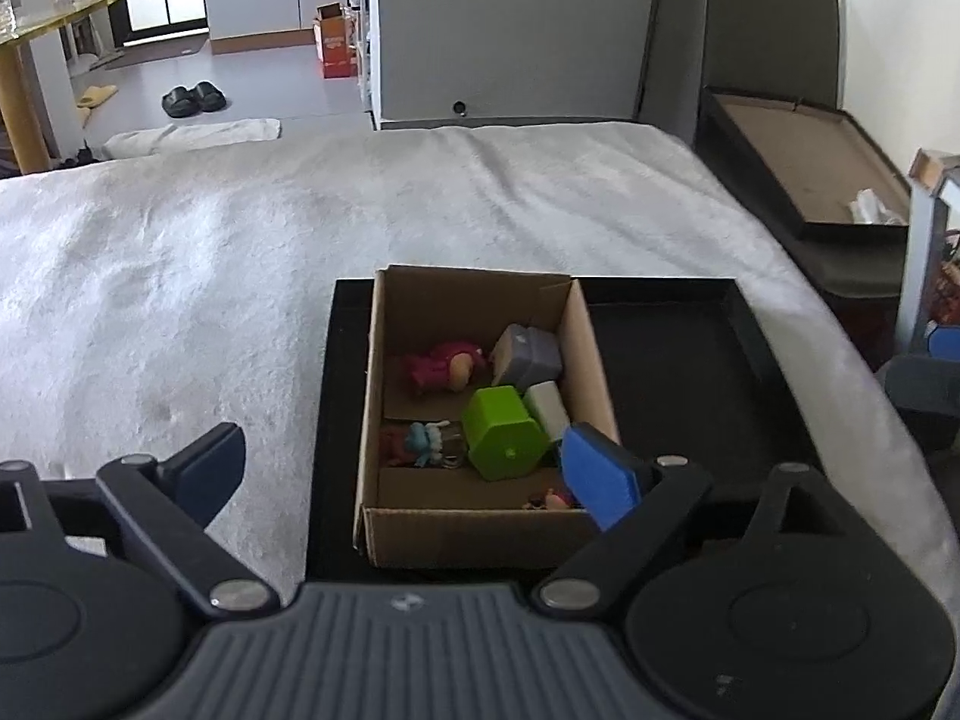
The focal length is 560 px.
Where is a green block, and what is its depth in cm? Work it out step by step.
Position in the image: (507, 445)
Endpoints: (468, 455), (528, 414)
Size in pixels = sqrt((528 - 468)**2 + (455 - 414)**2) = 73 px
Actual size ~ 4.8 cm
Distance = focal length * actual size / size in pixels = 560 * 4.8 / 73 = 36.8 cm
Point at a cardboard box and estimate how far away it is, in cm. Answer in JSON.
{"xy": [414, 517], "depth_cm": 27.6}
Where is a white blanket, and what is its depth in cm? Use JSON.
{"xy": [70, 319], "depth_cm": 51.9}
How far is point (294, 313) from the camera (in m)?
0.523
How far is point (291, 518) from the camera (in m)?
0.360
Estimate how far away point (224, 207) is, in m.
0.684
